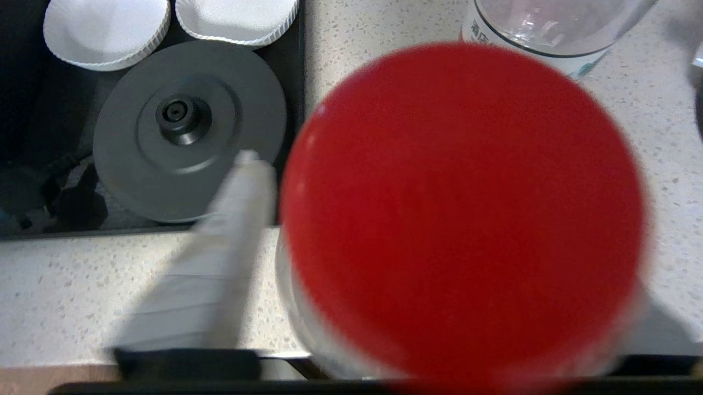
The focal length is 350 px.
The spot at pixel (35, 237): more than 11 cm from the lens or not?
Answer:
Yes.
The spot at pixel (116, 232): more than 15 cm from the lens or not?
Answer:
Yes.
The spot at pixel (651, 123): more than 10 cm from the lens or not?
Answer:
Yes.
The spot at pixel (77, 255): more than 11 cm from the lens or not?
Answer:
Yes.
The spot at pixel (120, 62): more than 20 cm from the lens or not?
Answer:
Yes.
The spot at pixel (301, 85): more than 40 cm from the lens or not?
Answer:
No.
